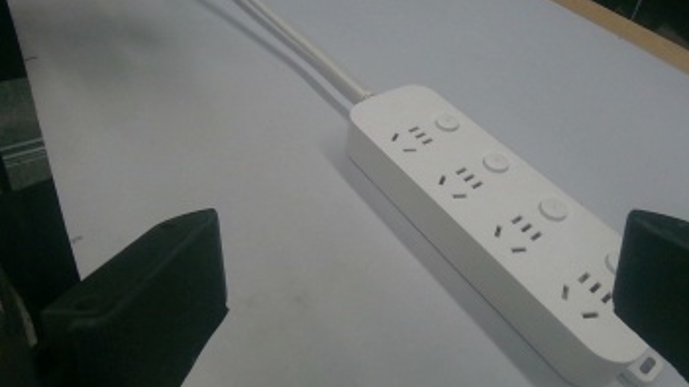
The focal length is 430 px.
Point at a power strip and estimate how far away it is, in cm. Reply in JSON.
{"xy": [519, 238], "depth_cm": 21.0}
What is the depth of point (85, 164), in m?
0.26
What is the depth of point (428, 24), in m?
0.42
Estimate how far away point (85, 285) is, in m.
0.06
